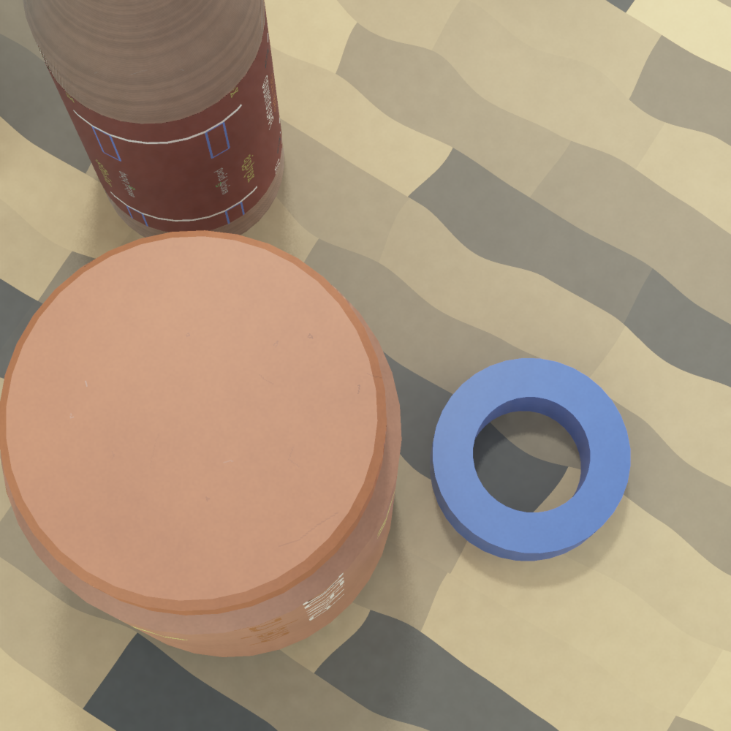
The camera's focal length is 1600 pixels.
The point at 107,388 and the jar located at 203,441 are 0.024 m apart.
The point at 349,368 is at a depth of 0.340 m.
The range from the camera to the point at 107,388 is 0.339 m.
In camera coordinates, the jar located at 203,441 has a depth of 0.336 m.
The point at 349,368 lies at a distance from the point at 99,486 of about 0.058 m.
